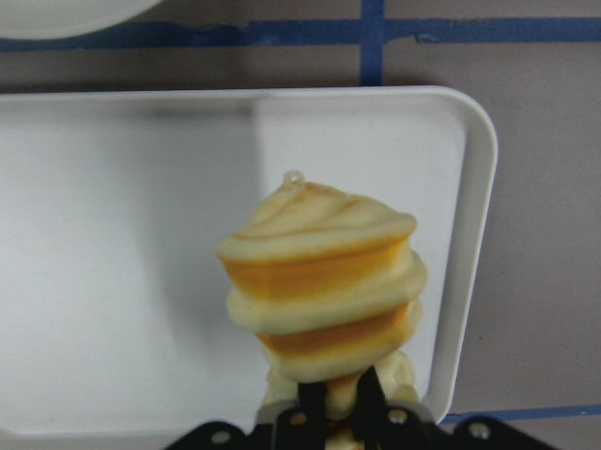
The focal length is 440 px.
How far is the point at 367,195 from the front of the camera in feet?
0.709

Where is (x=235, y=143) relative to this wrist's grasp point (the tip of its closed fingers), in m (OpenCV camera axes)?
(-0.043, -0.095, 0.042)

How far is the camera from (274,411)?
130mm

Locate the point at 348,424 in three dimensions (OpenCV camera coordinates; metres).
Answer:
(0.015, 0.063, 0.137)

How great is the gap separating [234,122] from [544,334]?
0.220 metres

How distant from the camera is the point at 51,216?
0.214 metres

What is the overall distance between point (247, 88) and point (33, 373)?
21.1cm

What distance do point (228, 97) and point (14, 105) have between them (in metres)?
0.093

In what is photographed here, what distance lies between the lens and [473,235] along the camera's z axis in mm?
220

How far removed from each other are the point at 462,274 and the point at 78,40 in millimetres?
213

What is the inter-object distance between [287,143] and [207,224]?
5.8cm

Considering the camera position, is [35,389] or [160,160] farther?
[35,389]

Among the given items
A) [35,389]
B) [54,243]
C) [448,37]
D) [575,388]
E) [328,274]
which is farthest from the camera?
[575,388]

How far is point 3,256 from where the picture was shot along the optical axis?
0.223m

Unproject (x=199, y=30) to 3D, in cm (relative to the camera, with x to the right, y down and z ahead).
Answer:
(-4.3, -8.1, 18.1)

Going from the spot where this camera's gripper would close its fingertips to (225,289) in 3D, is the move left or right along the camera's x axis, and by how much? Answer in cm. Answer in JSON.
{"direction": "left", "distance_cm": 5.3}

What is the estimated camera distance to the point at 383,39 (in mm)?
186

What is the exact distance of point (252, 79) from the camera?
0.191 meters

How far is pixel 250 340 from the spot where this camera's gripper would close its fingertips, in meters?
0.103

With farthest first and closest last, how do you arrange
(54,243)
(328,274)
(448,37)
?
(54,243) > (448,37) > (328,274)

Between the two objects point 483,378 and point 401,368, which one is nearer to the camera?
point 401,368

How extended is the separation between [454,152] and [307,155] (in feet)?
0.231

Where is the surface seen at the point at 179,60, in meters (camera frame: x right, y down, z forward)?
(-0.052, -0.070, 0.186)

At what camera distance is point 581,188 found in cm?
22.2

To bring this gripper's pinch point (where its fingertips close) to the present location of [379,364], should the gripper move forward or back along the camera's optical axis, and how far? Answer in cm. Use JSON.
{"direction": "back", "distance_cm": 2.9}

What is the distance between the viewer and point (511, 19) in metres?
0.185
